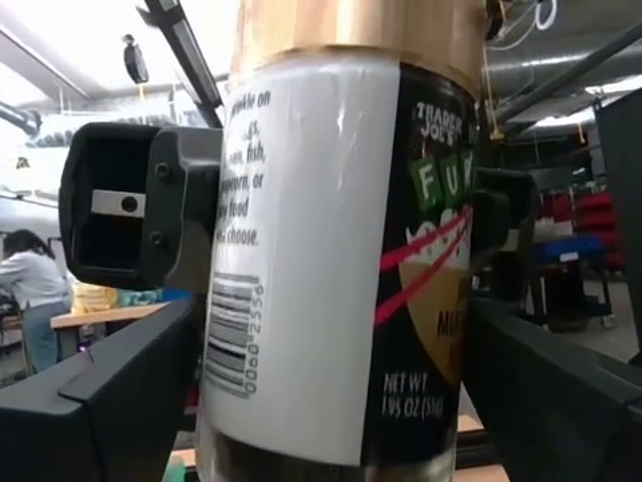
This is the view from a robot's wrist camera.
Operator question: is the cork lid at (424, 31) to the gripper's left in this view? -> No.
